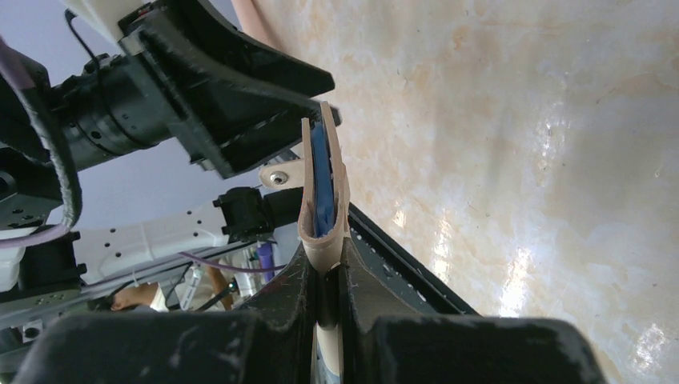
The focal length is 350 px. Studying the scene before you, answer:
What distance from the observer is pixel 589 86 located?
16.6 cm

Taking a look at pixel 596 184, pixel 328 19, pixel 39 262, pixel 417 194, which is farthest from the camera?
pixel 39 262

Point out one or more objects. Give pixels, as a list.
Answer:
- metal stud (277, 177)

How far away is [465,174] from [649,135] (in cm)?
11.6

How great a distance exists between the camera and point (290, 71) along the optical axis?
10.03 inches

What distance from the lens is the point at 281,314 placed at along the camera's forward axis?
71mm

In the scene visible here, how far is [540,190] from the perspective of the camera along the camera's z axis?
0.205m

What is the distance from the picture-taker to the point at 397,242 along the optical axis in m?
0.379

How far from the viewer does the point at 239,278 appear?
149.2 centimetres

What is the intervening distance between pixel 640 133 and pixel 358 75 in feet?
0.814

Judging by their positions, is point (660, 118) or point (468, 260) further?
point (468, 260)

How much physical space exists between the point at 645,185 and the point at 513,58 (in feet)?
0.307

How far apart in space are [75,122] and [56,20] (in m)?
0.582

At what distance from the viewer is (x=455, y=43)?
9.10 inches

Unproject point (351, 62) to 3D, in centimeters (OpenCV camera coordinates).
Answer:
(1.2, -13.6, 35.6)

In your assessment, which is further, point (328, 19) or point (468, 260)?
point (328, 19)

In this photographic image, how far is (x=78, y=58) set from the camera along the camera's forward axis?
0.644 meters

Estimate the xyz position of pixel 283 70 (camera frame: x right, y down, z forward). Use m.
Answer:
(-0.041, -0.091, 0.253)
